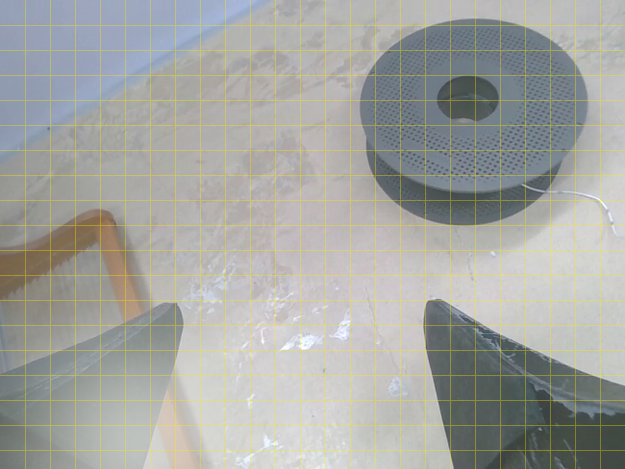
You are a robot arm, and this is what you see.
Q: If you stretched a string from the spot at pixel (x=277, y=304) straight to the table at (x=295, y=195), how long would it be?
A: 12.1 centimeters
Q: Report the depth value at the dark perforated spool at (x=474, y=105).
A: 41.9 centimeters
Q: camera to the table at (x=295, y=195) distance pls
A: 45.9 centimeters
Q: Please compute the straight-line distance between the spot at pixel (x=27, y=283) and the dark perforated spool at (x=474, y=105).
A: 53.1 centimeters
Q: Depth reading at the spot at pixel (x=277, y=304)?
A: 41.4 centimeters
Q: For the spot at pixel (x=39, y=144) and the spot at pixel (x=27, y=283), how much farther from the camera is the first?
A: 9.8 centimeters
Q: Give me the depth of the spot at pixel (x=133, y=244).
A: 48.1 centimeters
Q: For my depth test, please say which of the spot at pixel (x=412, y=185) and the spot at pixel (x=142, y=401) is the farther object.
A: the spot at pixel (x=412, y=185)
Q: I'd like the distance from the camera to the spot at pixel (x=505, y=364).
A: 8.5 centimeters
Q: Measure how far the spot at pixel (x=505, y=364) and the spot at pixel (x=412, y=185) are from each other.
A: 35.5 centimeters
